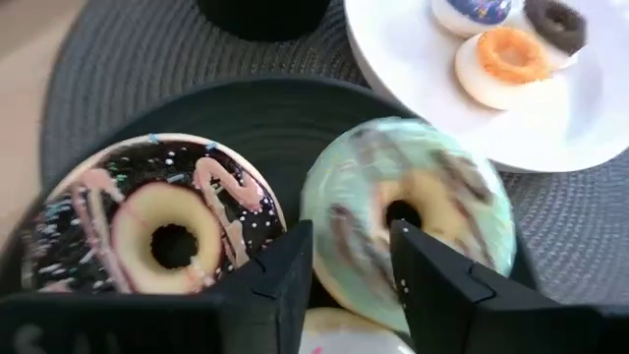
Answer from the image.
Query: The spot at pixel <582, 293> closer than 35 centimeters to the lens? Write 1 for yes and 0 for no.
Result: 1
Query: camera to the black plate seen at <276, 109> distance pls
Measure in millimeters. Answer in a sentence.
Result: Measured from the camera, the black plate seen at <276, 109> is 145 millimeters away.
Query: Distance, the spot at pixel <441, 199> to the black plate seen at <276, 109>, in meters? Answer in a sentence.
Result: The 3D distance between the spot at pixel <441, 199> and the black plate seen at <276, 109> comes to 0.081 meters.
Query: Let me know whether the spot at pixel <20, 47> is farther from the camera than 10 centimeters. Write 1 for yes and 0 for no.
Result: 1
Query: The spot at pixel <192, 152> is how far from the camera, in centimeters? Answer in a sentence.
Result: The spot at pixel <192, 152> appears at a camera distance of 11.0 centimeters.
